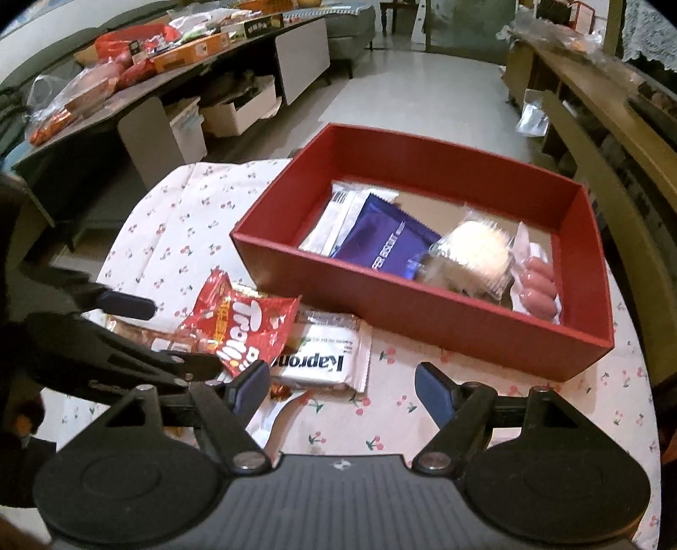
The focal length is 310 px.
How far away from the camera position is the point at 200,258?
0.306 metres

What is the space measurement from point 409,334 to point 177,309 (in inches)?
8.26

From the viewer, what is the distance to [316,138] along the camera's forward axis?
0.952 ft

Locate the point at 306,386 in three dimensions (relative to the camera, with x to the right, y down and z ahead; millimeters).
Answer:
(-24, 65, 215)

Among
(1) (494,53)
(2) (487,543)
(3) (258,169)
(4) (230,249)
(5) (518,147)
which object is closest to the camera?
(2) (487,543)

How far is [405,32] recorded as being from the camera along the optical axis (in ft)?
7.365

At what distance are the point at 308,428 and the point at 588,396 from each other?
230mm

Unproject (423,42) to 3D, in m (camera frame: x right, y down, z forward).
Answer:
(0.676, -2.049, 1.913)

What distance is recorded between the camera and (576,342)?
6.22 inches

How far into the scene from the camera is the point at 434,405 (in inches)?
4.23

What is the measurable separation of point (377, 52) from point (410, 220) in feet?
7.583

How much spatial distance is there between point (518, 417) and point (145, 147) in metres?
0.619

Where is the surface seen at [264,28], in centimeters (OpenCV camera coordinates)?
(-22.1, -76.2, 64.9)

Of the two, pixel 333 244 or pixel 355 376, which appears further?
pixel 333 244

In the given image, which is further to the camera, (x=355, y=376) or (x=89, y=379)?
(x=355, y=376)

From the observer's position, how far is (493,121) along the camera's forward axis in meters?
1.048

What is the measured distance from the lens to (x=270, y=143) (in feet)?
3.252

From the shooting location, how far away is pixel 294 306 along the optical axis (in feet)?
0.727

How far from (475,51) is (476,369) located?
8.596 feet

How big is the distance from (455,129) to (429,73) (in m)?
0.820

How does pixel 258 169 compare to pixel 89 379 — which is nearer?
pixel 89 379

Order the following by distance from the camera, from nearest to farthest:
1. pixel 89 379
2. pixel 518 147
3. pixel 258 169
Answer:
pixel 89 379 < pixel 258 169 < pixel 518 147

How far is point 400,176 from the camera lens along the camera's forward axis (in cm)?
32.8
